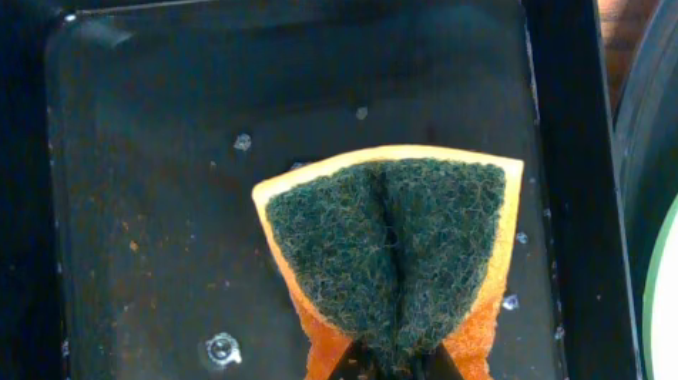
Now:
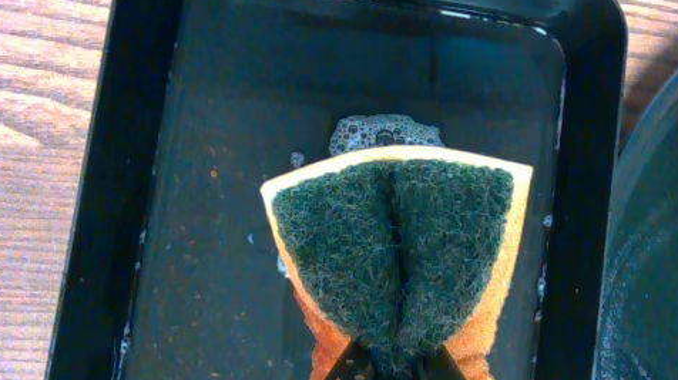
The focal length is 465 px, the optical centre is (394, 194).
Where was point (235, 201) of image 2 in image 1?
[166, 275]
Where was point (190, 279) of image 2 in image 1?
[136, 377]
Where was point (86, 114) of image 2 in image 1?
out of view
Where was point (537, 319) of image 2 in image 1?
[559, 331]
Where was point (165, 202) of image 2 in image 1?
[87, 296]
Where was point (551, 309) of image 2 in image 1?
[573, 318]
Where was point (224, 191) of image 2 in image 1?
[150, 266]
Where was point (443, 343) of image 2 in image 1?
on the gripper
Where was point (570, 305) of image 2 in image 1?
[593, 313]
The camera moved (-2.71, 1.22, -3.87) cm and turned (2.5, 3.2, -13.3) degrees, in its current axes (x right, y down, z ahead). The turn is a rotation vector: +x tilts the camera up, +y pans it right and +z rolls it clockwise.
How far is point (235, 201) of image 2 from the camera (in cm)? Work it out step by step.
In image 1: (166, 275)
Lens distortion: small
Without the rotation = (166, 275) rotated by (-2.5, -3.2, 13.3) degrees = (116, 239)
Shift in x = 116 - 235 = -119 px
Pixels from centre = 116 - 394 = -278 px
Depth = (focal length * move right - pixels from centre * move ahead) / shift = (465 * (-2.71) - (-278) * (-3.87)) / (-119) = (-1260.15 - 1075.86) / (-119) = -2336.01 / (-119) = 19.6 cm
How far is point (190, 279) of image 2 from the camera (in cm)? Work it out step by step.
In image 1: (136, 377)
Lens distortion: small
Without the rotation = (136, 377) rotated by (-2.5, -3.2, 13.3) degrees = (57, 337)
Shift in x = 57 - 190 = -133 px
Pixels from centre = 57 - 394 = -337 px
Depth = (focal length * move right - pixels from centre * move ahead) / shift = (465 * (-2.71) - (-337) * (-3.87)) / (-133) = (-1260.15 - 1304.19) / (-133) = -2564.34 / (-133) = 19.3 cm
